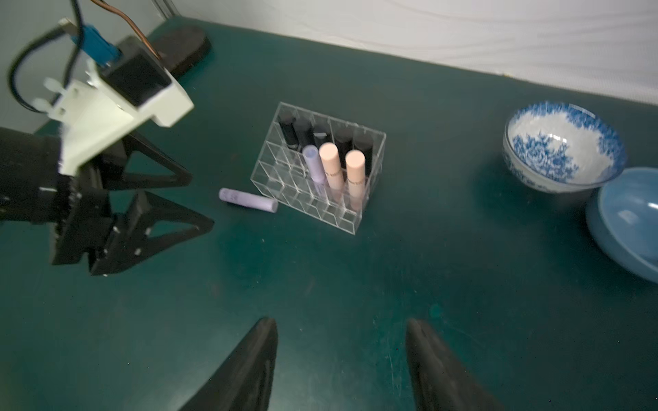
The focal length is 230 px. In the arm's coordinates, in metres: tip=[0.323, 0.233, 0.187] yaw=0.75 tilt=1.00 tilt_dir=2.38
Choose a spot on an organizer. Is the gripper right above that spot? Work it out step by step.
Organizer: pixel (352, 222)
Going straight down, the gripper lands at: (352, 341)
Offset right in the image: about 0.005 m
Offset up in the image: about 0.124 m
Image right, in the arm's axes = (cos(yaw), sin(yaw)) = (cos(0.75), sin(0.75)) = (0.732, 0.682)
Image up, in the arm's axes = (-sin(yaw), cos(yaw)) = (-0.682, 0.732)
Move = offset right * image right + offset up * image up = 0.005 * (0.732, 0.682) + 0.124 * (-0.682, 0.732) = (-0.081, 0.094) m
Goal = tip + move = (0.323, 0.233) + (-0.081, 0.094) = (0.242, 0.327) m
Length of the move = sqrt((-0.081)^2 + 0.094^2) = 0.124 m
Lined up (within 0.02 m)? 0.124 >= 0.02, so no
